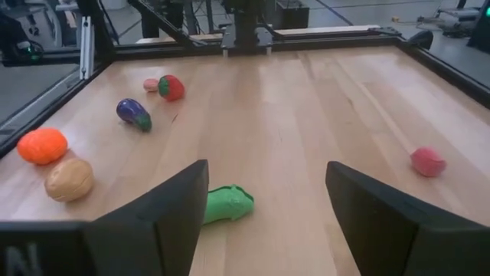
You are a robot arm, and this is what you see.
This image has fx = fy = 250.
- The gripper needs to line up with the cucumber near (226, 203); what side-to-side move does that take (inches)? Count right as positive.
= -1.1
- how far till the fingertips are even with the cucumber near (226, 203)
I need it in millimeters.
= 104
